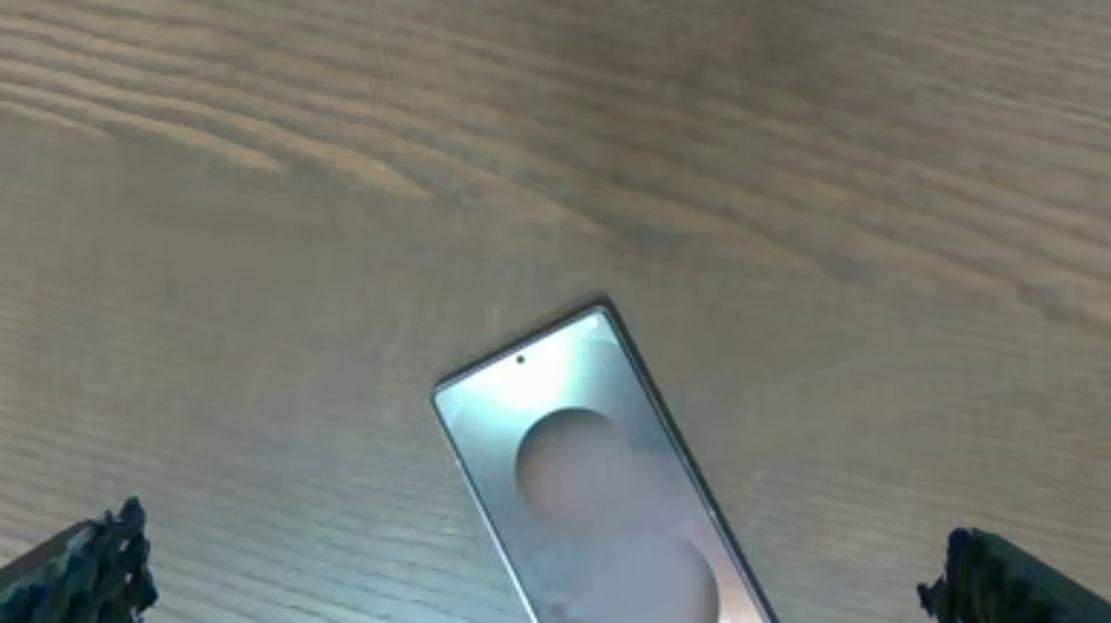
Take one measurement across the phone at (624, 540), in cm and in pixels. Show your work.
True size ≈ 8.0 cm
Edge pixels: (519, 593), (710, 497)
Size in the image = √((710 − 519)² + (593 − 497)²) = 214 px
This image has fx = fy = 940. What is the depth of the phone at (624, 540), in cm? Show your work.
Distance = focal length × true size ÷ size in the image = 940 × 8.0 ÷ 214 = 35.1 cm
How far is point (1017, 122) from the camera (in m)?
0.392
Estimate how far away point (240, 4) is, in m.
0.400
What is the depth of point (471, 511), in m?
0.362
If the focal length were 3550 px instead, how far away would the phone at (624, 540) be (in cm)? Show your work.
Distance = focal length × true size ÷ size in the image = 3550 × 8.0 ÷ 214 = 132.7 cm
